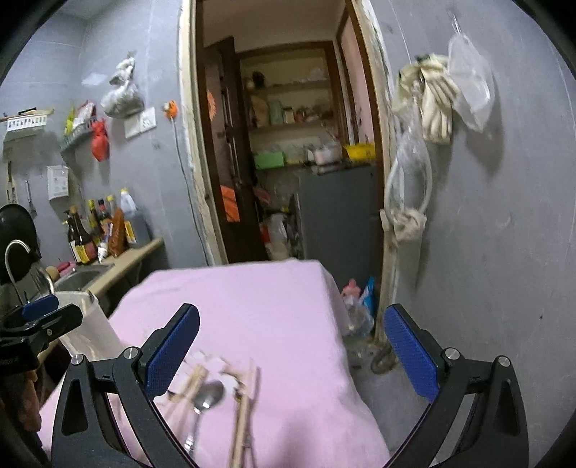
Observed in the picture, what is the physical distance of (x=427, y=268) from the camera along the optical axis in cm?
73.0

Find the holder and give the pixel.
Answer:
[90, 331]

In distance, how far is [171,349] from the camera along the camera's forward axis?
75mm

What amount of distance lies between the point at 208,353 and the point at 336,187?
99.7 cm

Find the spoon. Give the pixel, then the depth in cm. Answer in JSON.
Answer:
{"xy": [208, 394], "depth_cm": 21.7}

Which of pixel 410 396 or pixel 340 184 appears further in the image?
pixel 340 184

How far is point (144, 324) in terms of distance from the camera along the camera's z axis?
13.43 inches

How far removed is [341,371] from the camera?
0.245m

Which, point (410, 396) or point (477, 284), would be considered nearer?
point (477, 284)

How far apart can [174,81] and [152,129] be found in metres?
0.207

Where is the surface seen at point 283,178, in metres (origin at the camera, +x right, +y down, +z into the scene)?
(-0.059, -0.586, 1.961)

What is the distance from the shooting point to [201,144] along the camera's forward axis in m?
0.733

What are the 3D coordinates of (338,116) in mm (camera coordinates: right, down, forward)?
(429, -1118, 1693)

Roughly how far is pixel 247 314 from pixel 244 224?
1294mm

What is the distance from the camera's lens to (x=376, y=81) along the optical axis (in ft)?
1.966

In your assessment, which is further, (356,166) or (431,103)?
(356,166)

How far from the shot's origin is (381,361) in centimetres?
92.1

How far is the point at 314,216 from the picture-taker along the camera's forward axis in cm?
115.0

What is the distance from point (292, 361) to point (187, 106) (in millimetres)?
859
